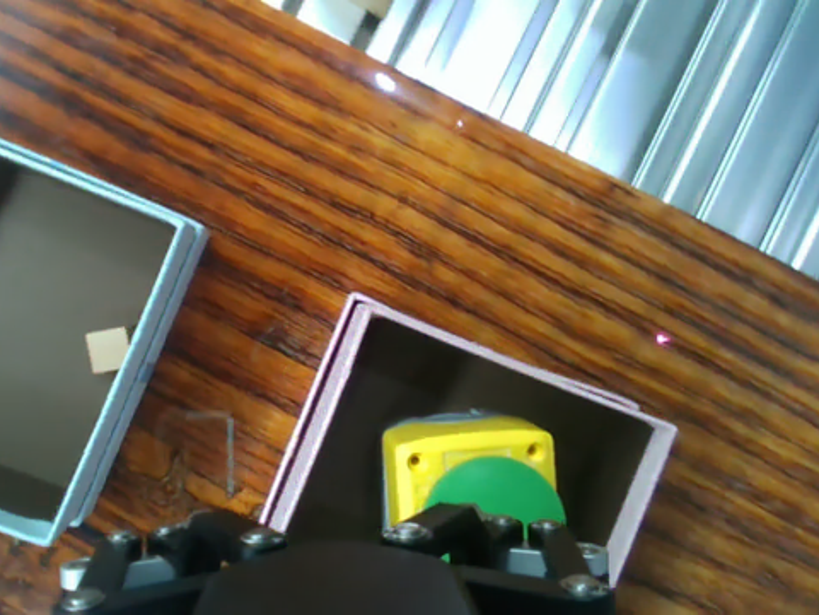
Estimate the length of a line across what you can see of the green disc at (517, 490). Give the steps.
True size ≈ 4.7 cm
Endpoints: (443, 478), (559, 498)
Size in pixels = √((559 - 443)² + (498 - 478)²) = 118 px
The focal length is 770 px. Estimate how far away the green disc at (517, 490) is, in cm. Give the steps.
Distance = focal length × true size / size in pixels = 770 × 4.7 / 118 = 30.7 cm
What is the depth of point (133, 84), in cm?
38.8
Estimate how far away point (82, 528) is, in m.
0.388
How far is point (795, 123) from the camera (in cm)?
41.2
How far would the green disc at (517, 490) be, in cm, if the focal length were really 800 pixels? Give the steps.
Distance = focal length × true size / size in pixels = 800 × 4.7 / 118 = 31.9 cm
